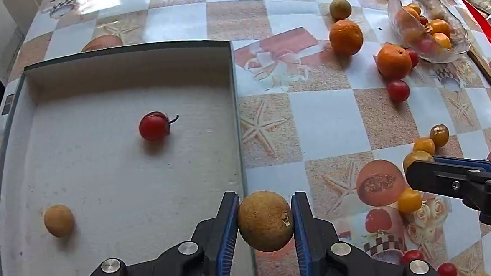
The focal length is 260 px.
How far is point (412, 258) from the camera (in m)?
0.169
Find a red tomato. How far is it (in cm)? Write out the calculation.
Location: (153, 125)
Opposite edges: (154, 142), (160, 111)
Size in the image = √((160 − 154)² + (142 − 111)²) = 32 px
Physical size ≈ 2.3 cm
Depth = focal length × physical size / size in the image = 260 × 2.3 / 32 = 18.7 cm
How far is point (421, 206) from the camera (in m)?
0.188
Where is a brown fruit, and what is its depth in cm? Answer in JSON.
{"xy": [264, 221], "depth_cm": 9.9}
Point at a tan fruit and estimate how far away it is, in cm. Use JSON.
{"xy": [59, 219], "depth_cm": 13.3}
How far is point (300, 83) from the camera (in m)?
0.232
